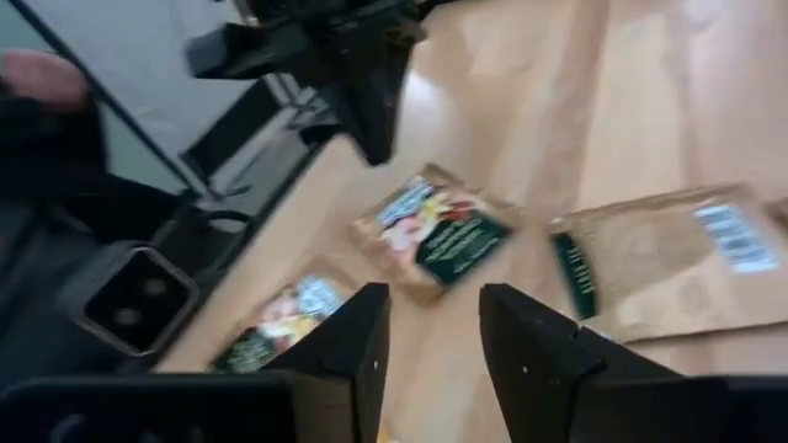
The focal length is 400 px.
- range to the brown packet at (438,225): 8 inches
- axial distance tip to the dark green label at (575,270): 2 inches
